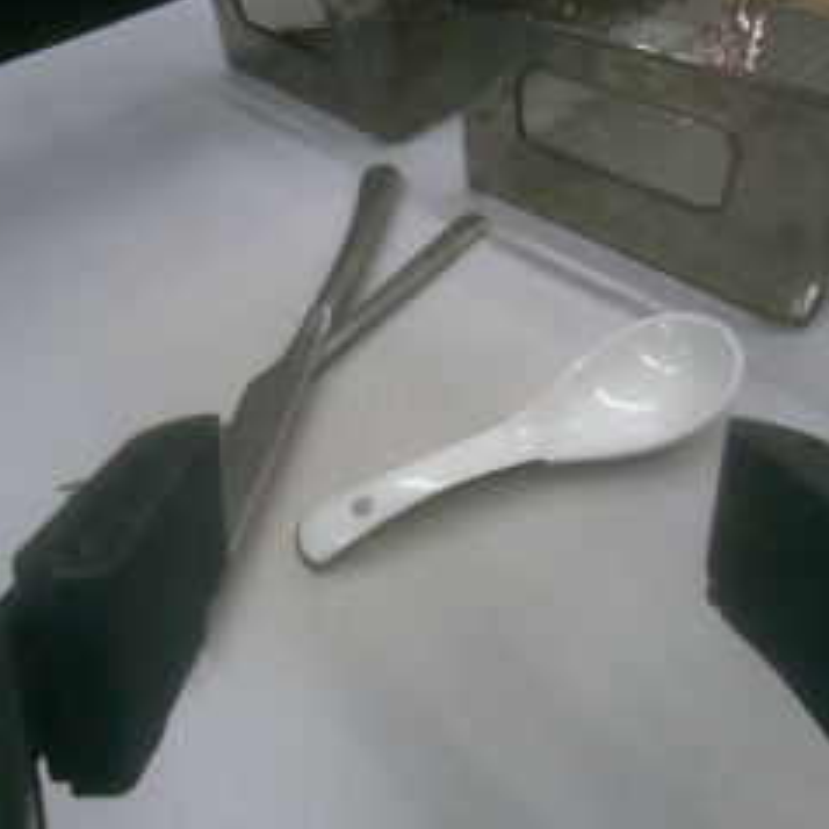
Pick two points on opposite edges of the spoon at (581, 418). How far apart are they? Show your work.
Real size ≈ 13.5 cm
Opposite edges: (308, 556), (735, 342)
Apparent size = √((735 - 308)² + (556 - 342)²) = 478 px
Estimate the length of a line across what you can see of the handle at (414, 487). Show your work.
Real size ≈ 7.1 cm
Opposite edges: (299, 545), (524, 433)
Apparent size = √((524 - 299)² + (545 - 433)²) = 251 px
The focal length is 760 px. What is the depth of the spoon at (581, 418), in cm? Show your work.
Depth = focal length × real size / apparent size = 760 × 13.5 / 478 = 21.5 cm
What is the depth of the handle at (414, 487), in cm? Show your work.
Depth = focal length × real size / apparent size = 760 × 7.1 / 251 = 21.5 cm
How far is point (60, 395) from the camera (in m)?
0.262
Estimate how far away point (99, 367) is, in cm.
27.0
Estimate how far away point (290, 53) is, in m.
0.373
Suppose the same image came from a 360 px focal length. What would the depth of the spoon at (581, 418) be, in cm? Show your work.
Depth = focal length × real size / apparent size = 360 × 13.5 / 478 = 10.2 cm
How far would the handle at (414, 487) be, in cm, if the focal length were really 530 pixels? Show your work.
Depth = focal length × real size / apparent size = 530 × 7.1 / 251 = 15.0 cm
